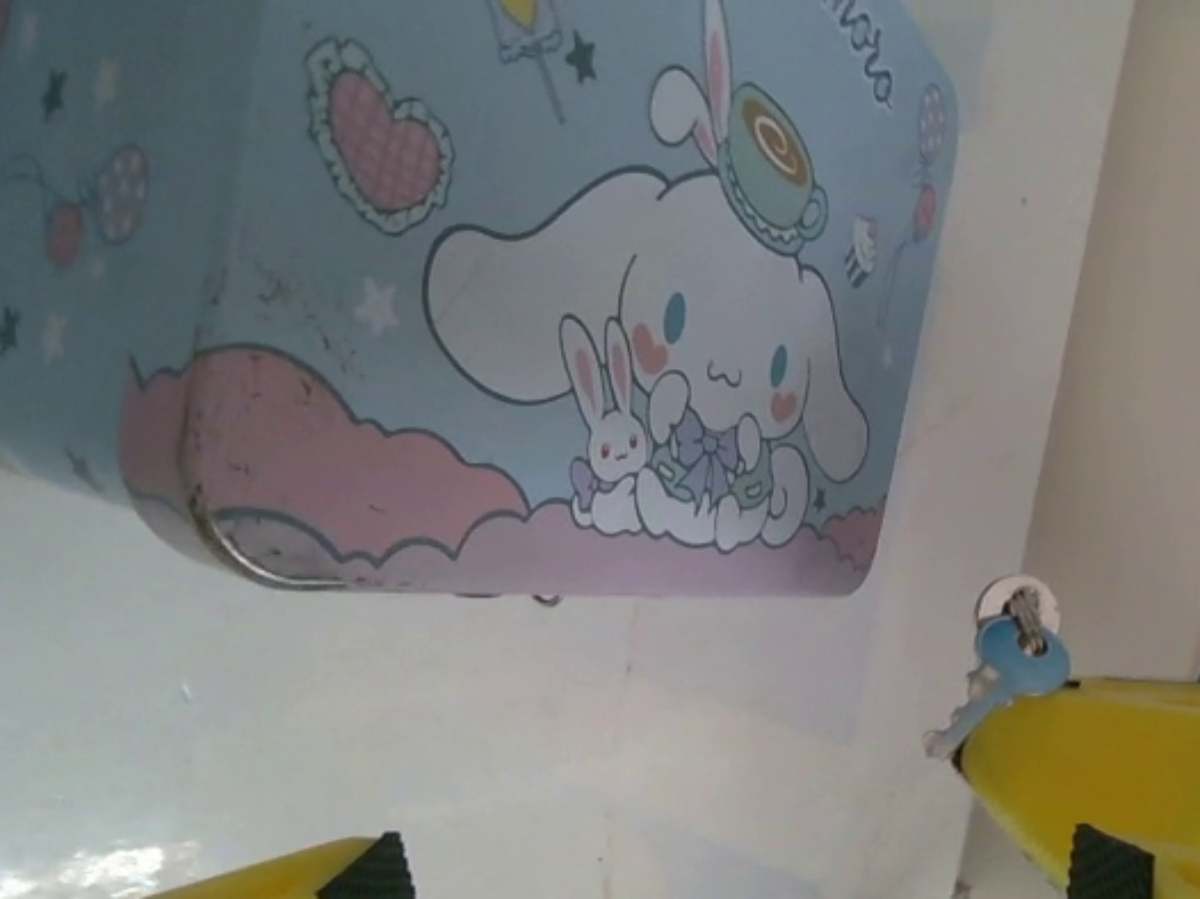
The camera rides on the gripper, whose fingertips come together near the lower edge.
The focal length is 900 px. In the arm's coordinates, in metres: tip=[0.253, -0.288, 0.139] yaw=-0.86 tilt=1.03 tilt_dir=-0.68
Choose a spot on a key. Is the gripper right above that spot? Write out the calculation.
Key: at (1018, 667)
Where the gripper would land: (140, 646)
Offset right in the image ≈ 0.060 m
Offset up in the image ≈ 0.004 m
Image right, in the arm's axes = (cos(yaw), sin(yaw)) = (cos(-0.86), sin(-0.86)) = (0.652, -0.758)
Image up, in the arm's axes = (-sin(yaw), cos(yaw)) = (0.758, 0.652)
Move = offset right · image right + offset up · image up = 0.060 · (0.652, -0.758) + 0.004 · (0.758, 0.652) = (0.042, -0.043) m
New position = tip + move = (0.253, -0.288) + (0.042, -0.043) = (0.295, -0.331) m
Length of the move = √(0.042² + (-0.043)²) = 0.060 m
Lined up (within 0.02 m)? 0.060 ≥ 0.02, so no
